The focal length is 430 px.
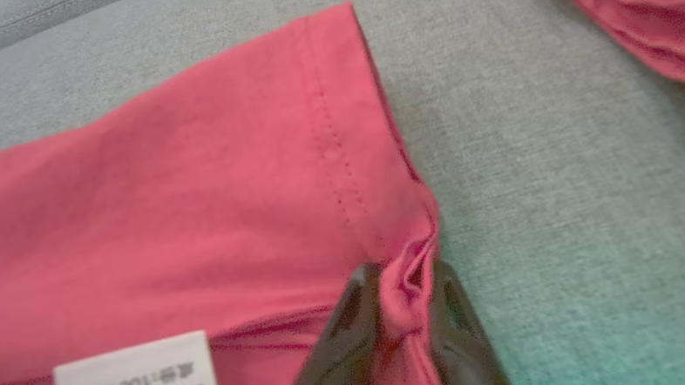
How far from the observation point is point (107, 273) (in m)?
0.117

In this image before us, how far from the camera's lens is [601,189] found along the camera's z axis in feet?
0.317

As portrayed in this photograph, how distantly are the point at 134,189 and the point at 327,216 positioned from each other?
5.7 cm

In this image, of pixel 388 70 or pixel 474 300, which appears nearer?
pixel 474 300

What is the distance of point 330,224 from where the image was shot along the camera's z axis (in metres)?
0.104

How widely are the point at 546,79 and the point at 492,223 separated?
0.052 metres

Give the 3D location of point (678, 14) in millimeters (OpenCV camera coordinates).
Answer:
(81, -44, 98)

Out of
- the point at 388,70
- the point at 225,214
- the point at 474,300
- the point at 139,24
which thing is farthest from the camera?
the point at 139,24

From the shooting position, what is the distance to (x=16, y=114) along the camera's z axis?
21.9 cm

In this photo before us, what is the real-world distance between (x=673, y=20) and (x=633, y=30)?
0.012 meters

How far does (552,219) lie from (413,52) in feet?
0.252

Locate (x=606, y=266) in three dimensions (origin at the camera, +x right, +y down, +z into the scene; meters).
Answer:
(0.057, 0.016, 0.086)

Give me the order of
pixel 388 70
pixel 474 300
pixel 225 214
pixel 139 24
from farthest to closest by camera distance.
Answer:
pixel 139 24, pixel 388 70, pixel 225 214, pixel 474 300

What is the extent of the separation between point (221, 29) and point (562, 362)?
0.580 ft

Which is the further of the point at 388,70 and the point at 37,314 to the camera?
the point at 388,70

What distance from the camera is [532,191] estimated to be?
102 mm

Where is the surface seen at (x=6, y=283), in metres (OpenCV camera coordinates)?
(-0.092, 0.025, 0.126)

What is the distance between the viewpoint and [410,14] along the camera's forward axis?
0.161m

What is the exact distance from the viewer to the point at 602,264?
8.6cm

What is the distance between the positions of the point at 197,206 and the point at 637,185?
0.364 ft

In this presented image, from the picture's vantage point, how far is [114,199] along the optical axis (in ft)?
0.414

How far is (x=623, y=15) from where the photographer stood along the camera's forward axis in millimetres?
115

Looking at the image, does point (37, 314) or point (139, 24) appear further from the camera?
point (139, 24)
